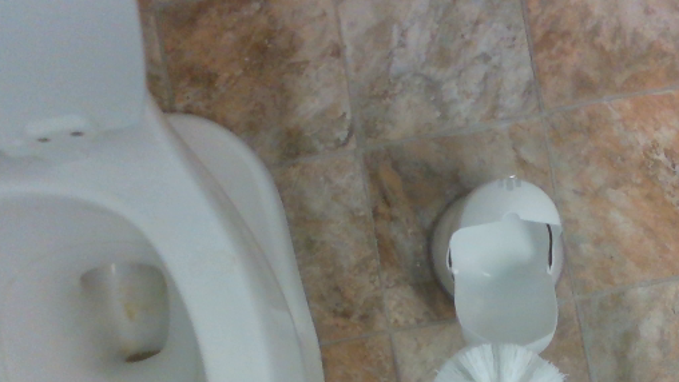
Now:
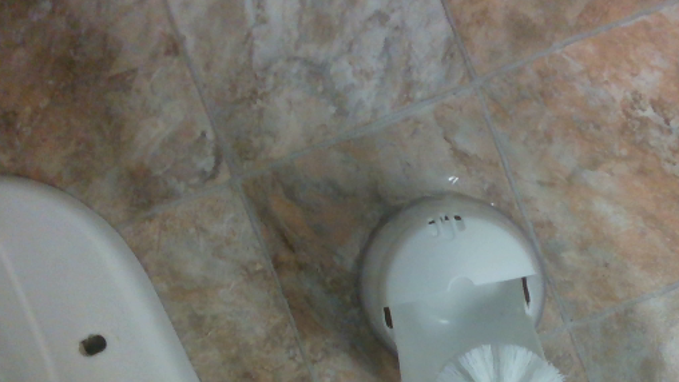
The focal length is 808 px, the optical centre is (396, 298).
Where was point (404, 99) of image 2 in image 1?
[489, 116]
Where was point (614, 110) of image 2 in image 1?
[637, 150]
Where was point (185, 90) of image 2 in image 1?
[337, 81]
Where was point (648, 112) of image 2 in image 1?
[661, 157]
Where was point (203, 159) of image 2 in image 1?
[340, 131]
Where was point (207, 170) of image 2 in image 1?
[341, 139]
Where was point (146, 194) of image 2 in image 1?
[295, 147]
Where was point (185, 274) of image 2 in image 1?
[309, 208]
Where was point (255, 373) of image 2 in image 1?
[344, 287]
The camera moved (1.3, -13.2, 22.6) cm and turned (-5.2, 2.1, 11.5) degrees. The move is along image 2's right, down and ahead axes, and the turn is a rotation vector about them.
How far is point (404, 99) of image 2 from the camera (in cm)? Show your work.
Match in image 1: (489, 116)
Lens distortion: small
Without the rotation = (489, 116) rotated by (5.2, -2.1, -11.5) degrees = (415, 26)
Parallax in y = 26 − 99 = -73 px
Pixels from centre = 26 − 298 = -272 px
Depth = (focal length × move down − pixels from centre × move ahead) / parallax = (808 × (-13.2) − (-272) × 22.6) / (-73) = (-10665.6 − (-6147.2)) / (-73) = -4518.4 / (-73) = 61.9 cm
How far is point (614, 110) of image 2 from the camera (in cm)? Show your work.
Match in image 1: (637, 150)
Lens distortion: small
Without the rotation = (637, 150) rotated by (5.2, -2.1, -11.5) degrees = (568, 32)
Parallax in y = 32 − 110 = -78 px
Pixels from centre = 32 − 298 = -266 px
Depth = (focal length × move down − pixels from centre × move ahead) / parallax = (808 × (-13.2) − (-266) × 22.6) / (-78) = (-10665.6 − (-6011.6)) / (-78) = -4654 / (-78) = 59.7 cm
